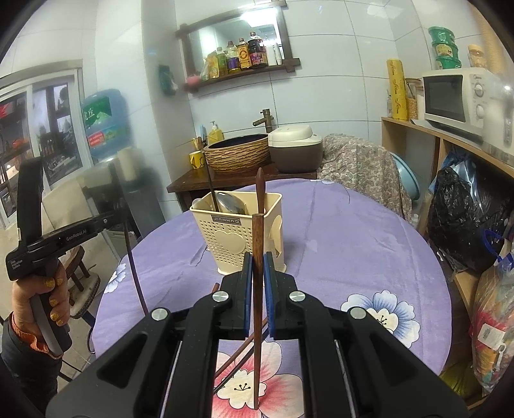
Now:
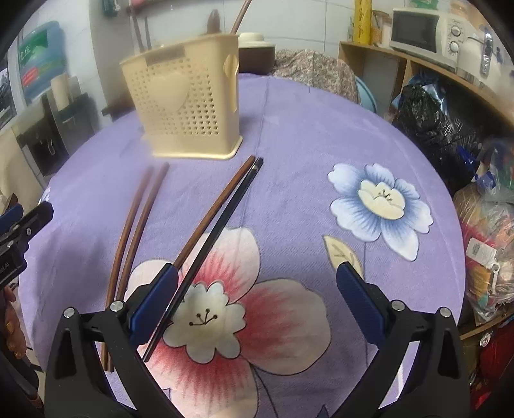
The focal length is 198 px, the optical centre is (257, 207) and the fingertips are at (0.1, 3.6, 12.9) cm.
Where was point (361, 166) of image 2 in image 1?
[371, 294]
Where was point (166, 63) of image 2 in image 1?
[227, 224]
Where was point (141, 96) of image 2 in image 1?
[209, 237]
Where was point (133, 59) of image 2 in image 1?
[202, 211]
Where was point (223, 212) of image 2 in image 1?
[262, 333]
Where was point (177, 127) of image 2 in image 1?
[237, 262]
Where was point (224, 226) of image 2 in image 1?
[263, 340]
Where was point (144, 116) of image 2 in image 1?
[211, 248]
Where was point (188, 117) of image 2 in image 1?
[245, 259]
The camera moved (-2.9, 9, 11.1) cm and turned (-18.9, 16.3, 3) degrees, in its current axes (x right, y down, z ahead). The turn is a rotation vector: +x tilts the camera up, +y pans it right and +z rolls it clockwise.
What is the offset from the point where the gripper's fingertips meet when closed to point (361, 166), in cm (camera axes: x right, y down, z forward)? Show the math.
Same point in image 1: (371, 294)
Lens distortion: too large to triangulate
Depth ≈ 23.1 cm
Right of the camera ≈ 13.8 cm
Down from the camera ≈ -5.5 cm
From the fingertips = (right, down, depth) - fingertips = (13.8, -5.5, 23.1) - (0.1, 3.6, 12.9) = (13.7, -9.1, 10.2) cm
Would closing now pinch that exact spot? no
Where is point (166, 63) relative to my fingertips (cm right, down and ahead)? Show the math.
Same point in image 1: (227, 224)
Lens distortion: too large to triangulate
Depth ≈ 15.1 cm
Right of the camera ≈ -9.6 cm
Down from the camera ≈ -15.3 cm
From the fingertips = (right, down, depth) - fingertips = (-9.6, -15.3, 15.1) - (0.1, 3.6, 12.9) = (-9.7, -18.9, 2.2) cm
Would closing now pinch that exact spot? no
